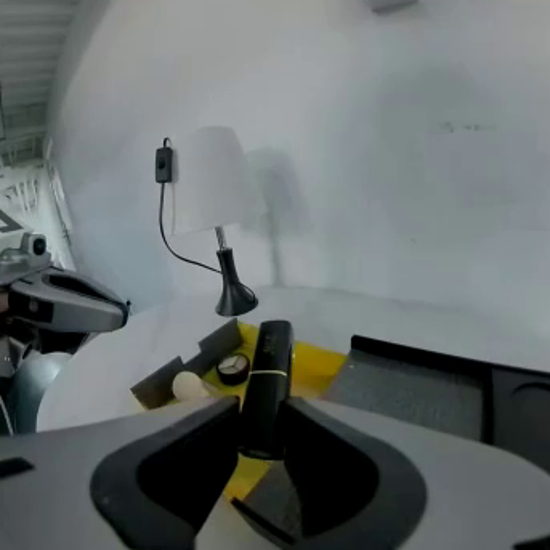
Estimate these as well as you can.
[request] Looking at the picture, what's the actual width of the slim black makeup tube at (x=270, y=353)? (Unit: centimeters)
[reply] Approx. 2.2 centimeters.
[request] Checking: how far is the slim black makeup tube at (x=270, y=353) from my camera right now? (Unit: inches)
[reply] Approx. 5.1 inches.
